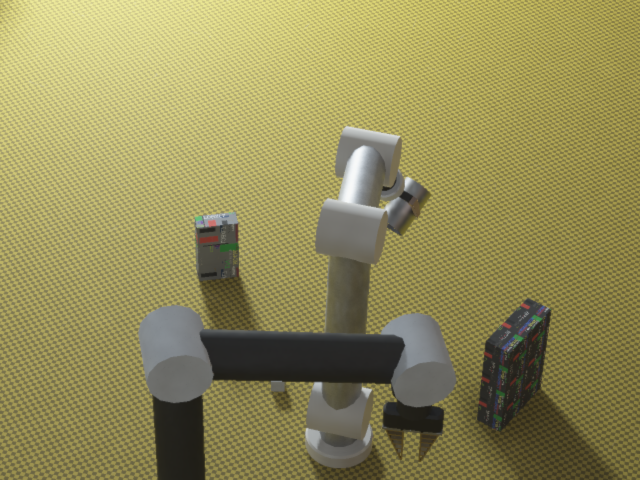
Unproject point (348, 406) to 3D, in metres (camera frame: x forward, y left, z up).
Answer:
(3.614, -0.056, -0.327)

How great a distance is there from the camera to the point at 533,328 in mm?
3671

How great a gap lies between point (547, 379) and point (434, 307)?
0.314m

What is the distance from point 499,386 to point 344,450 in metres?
0.336

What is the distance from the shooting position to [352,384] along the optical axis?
3.583 metres

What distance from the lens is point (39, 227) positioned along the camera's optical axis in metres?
4.218

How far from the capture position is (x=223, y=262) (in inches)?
160.17

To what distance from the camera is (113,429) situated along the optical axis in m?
3.754

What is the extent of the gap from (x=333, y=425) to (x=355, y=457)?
94 mm

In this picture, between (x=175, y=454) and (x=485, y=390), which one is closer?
(x=175, y=454)

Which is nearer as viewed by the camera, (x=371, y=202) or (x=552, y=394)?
(x=371, y=202)

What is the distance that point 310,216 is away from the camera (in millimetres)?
4264

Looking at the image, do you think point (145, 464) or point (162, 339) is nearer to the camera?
point (162, 339)

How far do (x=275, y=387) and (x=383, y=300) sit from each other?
365 mm

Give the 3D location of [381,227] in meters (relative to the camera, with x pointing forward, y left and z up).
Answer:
(3.377, -0.113, 0.023)

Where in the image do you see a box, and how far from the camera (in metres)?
[513,364], 3.662 metres

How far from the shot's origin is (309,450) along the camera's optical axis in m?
3.700

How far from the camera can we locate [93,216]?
4.250 meters
